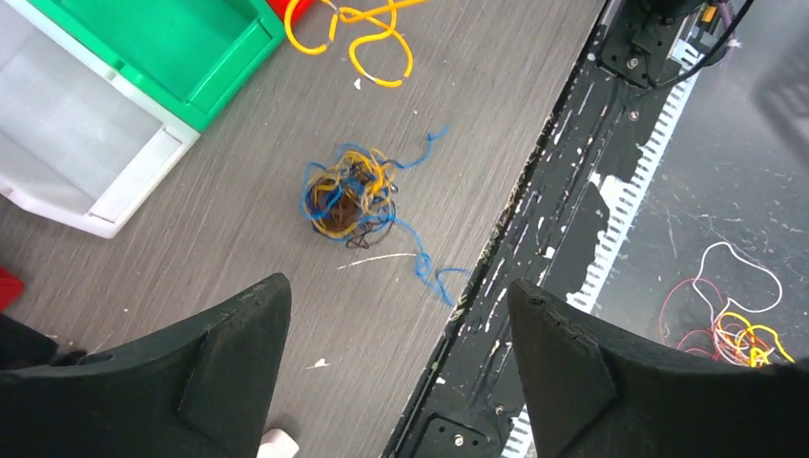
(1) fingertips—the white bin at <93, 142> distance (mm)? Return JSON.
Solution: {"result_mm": 372}
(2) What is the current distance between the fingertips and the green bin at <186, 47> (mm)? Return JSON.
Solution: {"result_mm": 359}
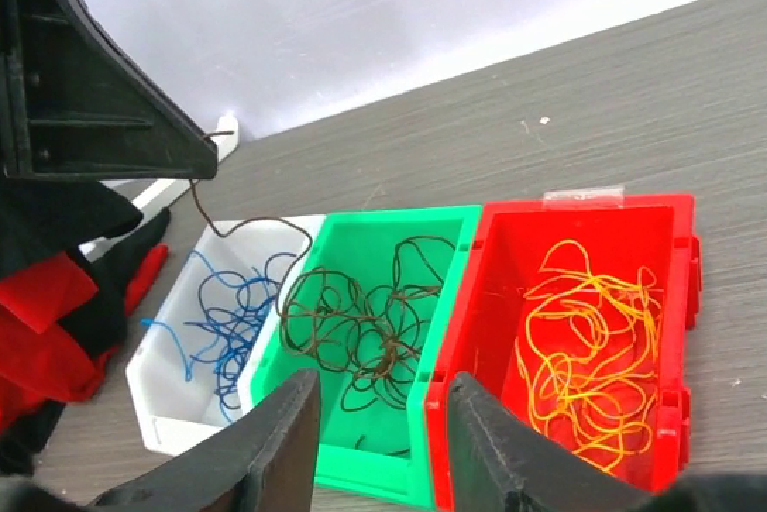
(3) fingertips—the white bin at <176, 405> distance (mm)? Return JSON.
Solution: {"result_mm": 361}
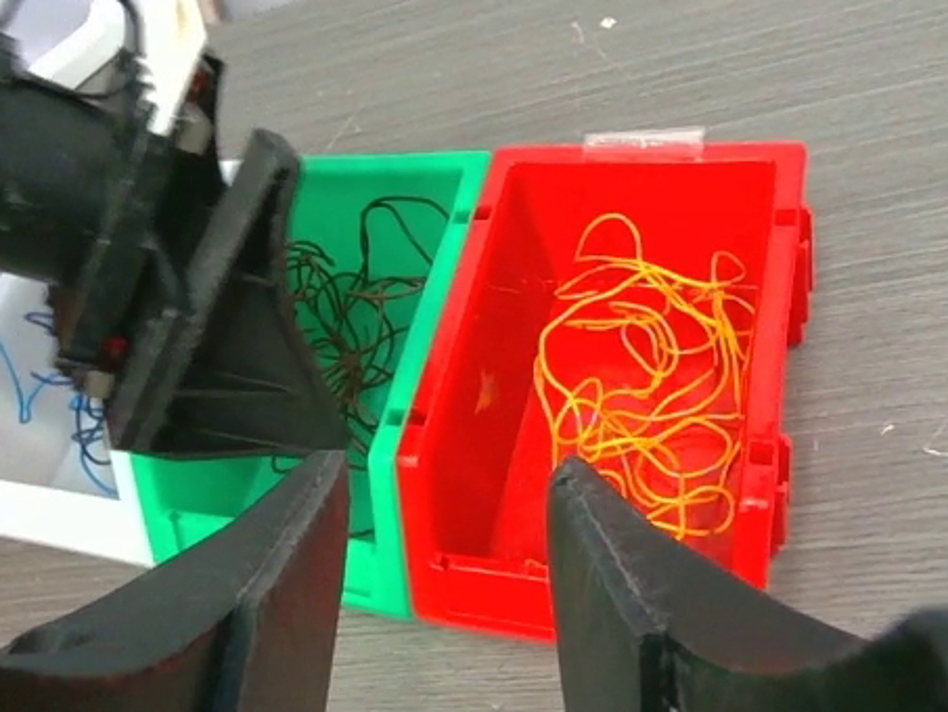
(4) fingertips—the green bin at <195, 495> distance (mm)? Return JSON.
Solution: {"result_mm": 243}
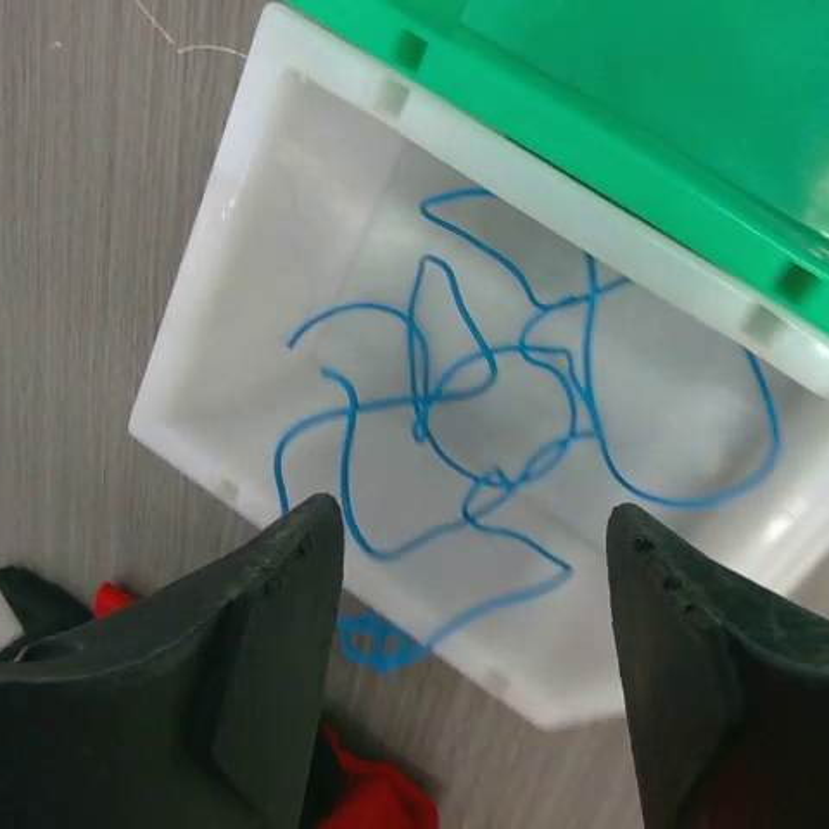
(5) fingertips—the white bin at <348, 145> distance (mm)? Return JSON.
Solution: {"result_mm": 108}
